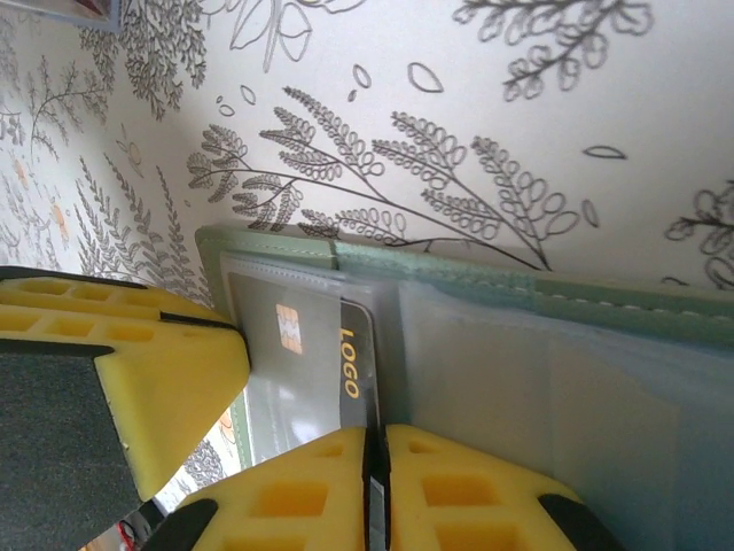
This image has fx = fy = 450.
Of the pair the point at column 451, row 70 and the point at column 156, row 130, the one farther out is the point at column 156, row 130.
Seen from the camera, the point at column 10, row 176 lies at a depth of 288 mm.
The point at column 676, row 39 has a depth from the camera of 48 mm.
